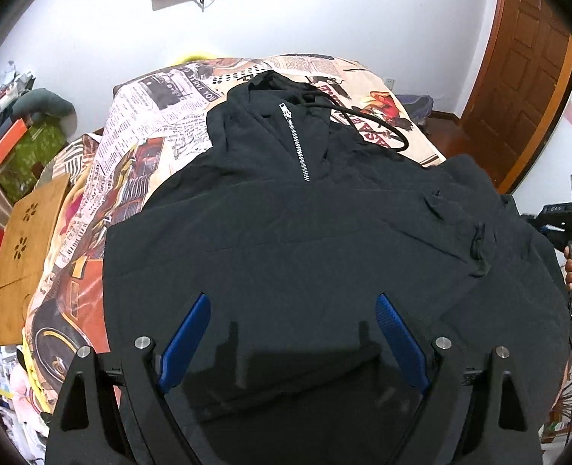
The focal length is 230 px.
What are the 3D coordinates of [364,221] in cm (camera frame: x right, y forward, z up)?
(8.5, 24.3, 1.2)

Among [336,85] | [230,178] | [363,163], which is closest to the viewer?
[230,178]

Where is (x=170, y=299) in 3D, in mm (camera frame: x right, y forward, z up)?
(-105, 186, -60)

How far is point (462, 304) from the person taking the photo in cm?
16.9

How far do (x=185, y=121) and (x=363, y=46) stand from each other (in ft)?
4.337

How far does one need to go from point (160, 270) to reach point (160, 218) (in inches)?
2.51

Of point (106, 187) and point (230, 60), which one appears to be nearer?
point (106, 187)

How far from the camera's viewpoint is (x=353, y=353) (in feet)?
0.519

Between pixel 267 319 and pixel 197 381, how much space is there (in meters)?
0.078

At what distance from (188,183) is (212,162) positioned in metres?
0.037

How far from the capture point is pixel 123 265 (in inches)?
8.17

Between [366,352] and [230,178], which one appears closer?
[366,352]

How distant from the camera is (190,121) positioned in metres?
0.396

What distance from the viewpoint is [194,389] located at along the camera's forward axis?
13.9cm

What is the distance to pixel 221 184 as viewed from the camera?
251 millimetres

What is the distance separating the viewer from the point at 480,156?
1314mm

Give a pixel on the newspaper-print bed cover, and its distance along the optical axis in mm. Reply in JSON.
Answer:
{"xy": [141, 132], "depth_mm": 354}

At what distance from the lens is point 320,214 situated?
0.244m
